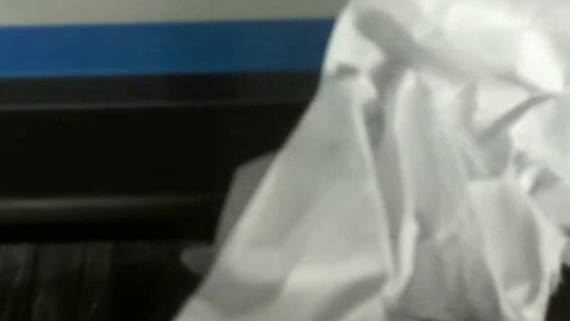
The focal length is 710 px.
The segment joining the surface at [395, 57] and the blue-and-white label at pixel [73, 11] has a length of 2.5 inches.
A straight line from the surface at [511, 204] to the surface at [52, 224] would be 3.0 inches long.
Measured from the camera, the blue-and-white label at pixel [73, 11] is 5.3 inches away.
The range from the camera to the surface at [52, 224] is 4.8 inches.
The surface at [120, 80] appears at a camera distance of 5.0 inches.
